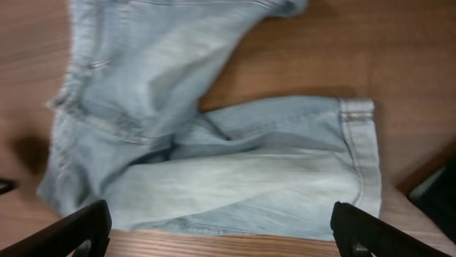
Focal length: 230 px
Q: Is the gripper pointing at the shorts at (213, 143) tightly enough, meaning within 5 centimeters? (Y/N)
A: N.
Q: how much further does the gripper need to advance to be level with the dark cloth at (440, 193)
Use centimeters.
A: 13.1 centimeters more.
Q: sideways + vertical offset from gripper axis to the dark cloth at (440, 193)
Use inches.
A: It's 9.3 inches to the right and 3.9 inches down.
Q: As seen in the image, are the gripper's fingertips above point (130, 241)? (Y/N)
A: Y.
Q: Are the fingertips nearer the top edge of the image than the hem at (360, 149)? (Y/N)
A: N.
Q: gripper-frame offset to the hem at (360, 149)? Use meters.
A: The hand-frame displacement from the fingertips to the hem at (360, 149) is 0.156 meters to the right, 0.064 meters down and 0.164 meters forward.
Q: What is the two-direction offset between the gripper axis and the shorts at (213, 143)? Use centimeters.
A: Aligning the claw with the shorts at (213, 143) in the gripper's own frame takes 1.9 centimeters to the left and 8.2 centimeters down.
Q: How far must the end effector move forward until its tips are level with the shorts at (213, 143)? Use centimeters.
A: Approximately 21.2 centimeters.
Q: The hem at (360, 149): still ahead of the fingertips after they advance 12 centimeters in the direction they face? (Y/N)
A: Y.
